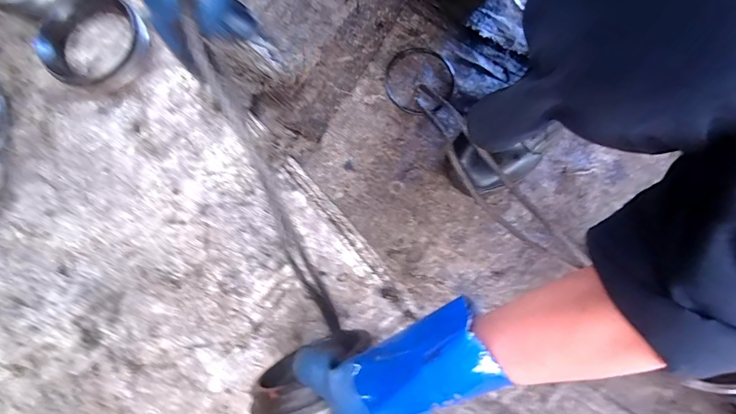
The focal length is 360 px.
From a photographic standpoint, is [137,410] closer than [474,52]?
Yes

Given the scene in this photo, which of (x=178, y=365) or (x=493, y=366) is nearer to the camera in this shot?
(x=493, y=366)

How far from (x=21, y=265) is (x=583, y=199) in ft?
2.695

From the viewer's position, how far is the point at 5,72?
56.4cm

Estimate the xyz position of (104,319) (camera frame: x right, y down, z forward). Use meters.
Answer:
(-0.371, 0.158, 0.502)

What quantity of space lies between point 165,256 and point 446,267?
408 millimetres

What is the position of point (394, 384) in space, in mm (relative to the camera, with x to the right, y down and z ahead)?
(21, 141, 286)

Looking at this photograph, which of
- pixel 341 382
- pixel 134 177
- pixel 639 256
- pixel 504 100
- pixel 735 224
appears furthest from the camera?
pixel 134 177

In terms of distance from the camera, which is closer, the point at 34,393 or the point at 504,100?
the point at 504,100

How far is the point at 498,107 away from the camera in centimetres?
38.7

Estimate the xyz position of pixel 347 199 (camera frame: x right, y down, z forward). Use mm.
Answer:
(-30, -12, 531)

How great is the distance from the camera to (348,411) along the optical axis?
1.005 ft

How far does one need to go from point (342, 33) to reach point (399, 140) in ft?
0.660

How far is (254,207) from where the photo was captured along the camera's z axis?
53.0 centimetres

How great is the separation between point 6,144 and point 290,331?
0.521 m

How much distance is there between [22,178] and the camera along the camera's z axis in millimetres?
535

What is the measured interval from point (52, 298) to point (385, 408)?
51.3cm

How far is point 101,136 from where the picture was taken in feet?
1.796

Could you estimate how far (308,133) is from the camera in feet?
1.796

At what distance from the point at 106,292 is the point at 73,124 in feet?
0.860

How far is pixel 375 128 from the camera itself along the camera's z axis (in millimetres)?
552

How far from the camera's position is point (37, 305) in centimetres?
50.7

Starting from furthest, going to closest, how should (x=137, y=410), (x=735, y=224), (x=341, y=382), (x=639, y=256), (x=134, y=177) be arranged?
(x=134, y=177) → (x=137, y=410) → (x=341, y=382) → (x=639, y=256) → (x=735, y=224)
